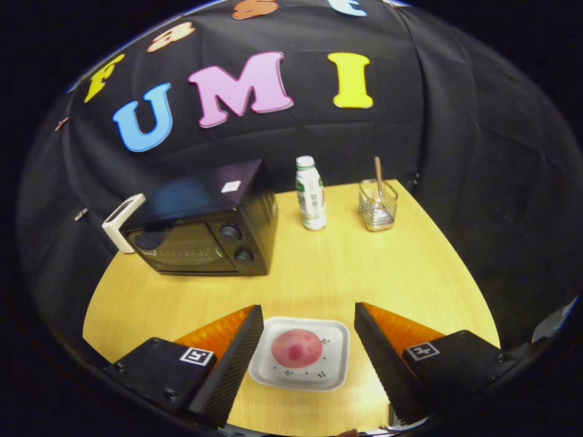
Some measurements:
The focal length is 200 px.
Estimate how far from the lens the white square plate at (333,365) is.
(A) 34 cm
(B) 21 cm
(B)
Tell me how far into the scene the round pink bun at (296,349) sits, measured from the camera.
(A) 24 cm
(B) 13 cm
(A)
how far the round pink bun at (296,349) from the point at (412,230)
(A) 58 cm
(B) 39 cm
(B)
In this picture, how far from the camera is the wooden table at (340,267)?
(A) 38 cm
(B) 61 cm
(A)
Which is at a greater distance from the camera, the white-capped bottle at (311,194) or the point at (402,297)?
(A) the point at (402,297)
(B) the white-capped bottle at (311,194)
(B)
